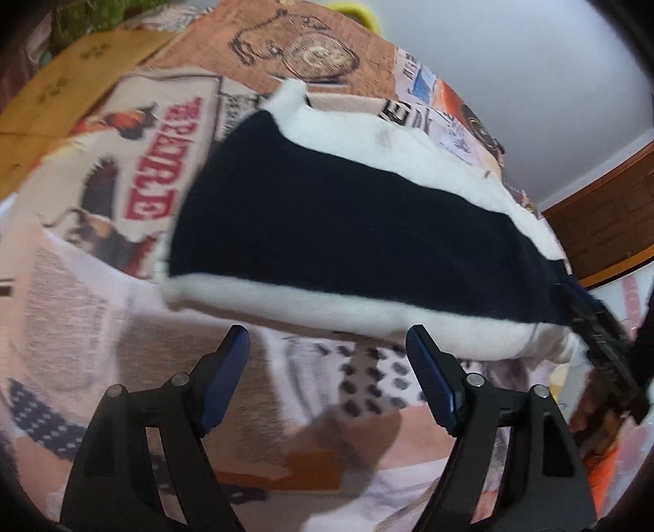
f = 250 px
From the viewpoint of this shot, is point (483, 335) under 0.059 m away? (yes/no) No.
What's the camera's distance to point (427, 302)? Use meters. 0.128
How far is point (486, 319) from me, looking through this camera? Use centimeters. 14.0
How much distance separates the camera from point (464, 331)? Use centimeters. 13.7
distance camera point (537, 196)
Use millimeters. 1604
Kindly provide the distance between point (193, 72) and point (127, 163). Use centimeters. 19.3
